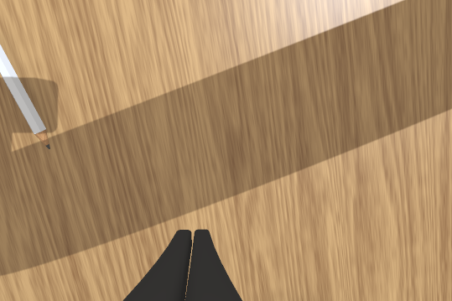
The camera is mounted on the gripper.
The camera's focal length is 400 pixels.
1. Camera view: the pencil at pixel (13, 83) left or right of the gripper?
left
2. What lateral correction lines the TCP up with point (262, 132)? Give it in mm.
right: 43 mm
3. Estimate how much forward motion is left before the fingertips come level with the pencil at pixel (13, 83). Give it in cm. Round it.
~17 cm
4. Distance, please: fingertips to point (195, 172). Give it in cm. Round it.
~19 cm
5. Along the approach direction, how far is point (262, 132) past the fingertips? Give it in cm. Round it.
~18 cm
